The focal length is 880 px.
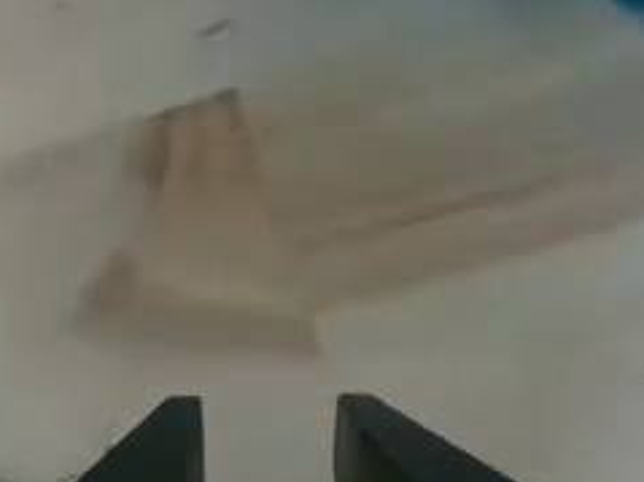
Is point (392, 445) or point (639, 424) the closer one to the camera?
point (392, 445)

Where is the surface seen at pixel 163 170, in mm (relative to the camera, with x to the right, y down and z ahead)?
(-22, -10, 118)

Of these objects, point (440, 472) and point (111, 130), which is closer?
point (440, 472)

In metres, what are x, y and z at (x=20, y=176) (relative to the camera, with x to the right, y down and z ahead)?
(-0.041, -0.009, 0.116)

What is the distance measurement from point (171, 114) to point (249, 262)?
23mm

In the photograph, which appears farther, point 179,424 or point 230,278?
point 230,278

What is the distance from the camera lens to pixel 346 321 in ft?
0.410

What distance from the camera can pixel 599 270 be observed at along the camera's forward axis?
0.127m

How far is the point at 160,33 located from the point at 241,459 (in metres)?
0.062

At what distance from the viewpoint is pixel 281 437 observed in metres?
0.128

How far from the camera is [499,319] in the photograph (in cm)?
12.7

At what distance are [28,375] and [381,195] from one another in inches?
2.22

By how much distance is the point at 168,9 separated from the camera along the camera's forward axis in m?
0.114

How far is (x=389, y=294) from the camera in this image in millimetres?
125

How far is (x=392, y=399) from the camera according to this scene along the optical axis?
128 mm

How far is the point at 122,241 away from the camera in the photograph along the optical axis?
119mm

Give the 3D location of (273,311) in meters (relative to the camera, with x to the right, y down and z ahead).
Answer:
(-0.007, 0.010, 0.124)

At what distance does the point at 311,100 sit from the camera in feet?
0.387

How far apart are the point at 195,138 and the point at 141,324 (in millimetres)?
27

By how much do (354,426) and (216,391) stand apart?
0.034 meters
